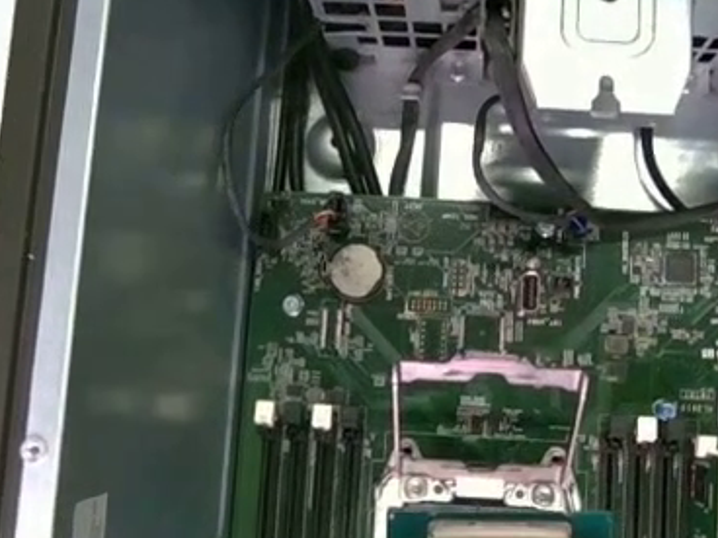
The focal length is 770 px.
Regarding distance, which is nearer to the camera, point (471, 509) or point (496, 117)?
point (471, 509)

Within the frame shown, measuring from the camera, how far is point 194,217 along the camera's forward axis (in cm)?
24.3

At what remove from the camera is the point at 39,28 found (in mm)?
160

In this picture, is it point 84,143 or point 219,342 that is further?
point 219,342

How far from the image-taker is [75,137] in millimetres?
157

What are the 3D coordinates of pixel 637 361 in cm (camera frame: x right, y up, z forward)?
(10.4, -3.5, 27.9)

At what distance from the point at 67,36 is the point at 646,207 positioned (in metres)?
0.223

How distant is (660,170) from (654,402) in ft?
0.306

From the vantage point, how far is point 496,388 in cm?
28.5

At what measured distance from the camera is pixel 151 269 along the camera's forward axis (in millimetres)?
210

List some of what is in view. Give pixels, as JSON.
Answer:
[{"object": "cpu cover", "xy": [488, 373]}]

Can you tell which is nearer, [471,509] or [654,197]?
[471,509]

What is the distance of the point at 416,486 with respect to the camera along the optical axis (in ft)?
0.914

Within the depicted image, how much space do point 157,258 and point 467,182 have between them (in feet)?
0.462

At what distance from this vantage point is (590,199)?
0.996ft

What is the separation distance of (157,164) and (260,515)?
143mm

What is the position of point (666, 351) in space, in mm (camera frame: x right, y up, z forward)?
(115, -31, 278)

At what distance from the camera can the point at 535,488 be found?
268mm
